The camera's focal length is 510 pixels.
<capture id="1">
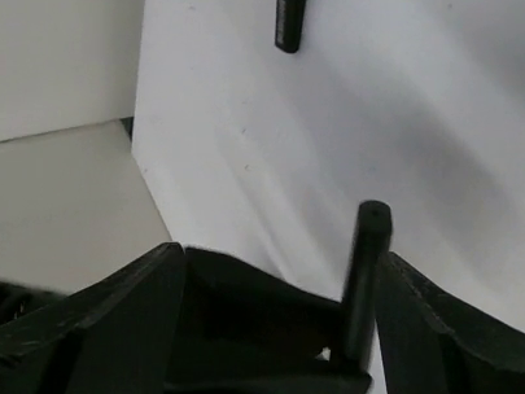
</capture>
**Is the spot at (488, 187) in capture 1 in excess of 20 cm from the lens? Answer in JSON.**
{"estimate": true}

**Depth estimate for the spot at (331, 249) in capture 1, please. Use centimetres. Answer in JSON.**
{"estimate_cm": 42.1}

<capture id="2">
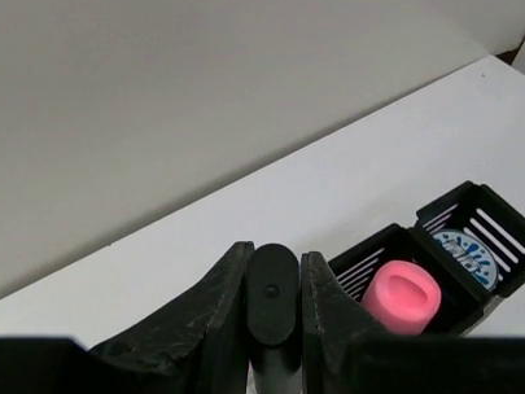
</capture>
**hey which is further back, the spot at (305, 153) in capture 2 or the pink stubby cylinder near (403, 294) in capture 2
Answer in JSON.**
{"estimate": "spot at (305, 153) in capture 2"}

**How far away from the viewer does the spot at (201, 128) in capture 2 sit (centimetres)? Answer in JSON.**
{"estimate_cm": 42.9}

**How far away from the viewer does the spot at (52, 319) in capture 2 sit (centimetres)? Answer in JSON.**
{"estimate_cm": 39.3}

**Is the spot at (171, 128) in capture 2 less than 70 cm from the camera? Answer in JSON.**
{"estimate": true}

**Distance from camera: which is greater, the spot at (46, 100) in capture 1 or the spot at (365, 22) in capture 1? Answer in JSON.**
{"estimate": "spot at (46, 100) in capture 1"}

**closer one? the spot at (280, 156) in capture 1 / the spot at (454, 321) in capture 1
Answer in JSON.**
{"estimate": "spot at (454, 321) in capture 1"}

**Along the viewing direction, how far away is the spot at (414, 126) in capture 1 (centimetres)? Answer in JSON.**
{"estimate_cm": 31.0}

